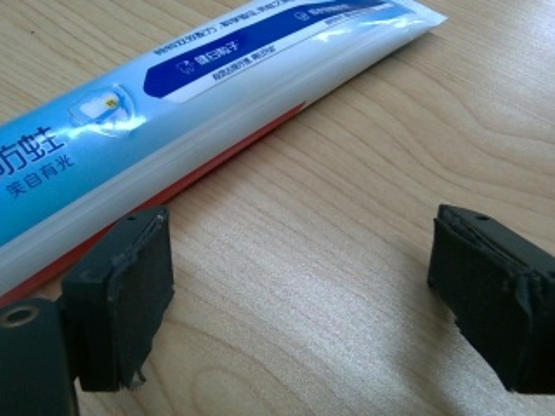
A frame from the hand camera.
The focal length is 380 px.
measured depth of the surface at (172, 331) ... 99 mm
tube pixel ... (117, 130)
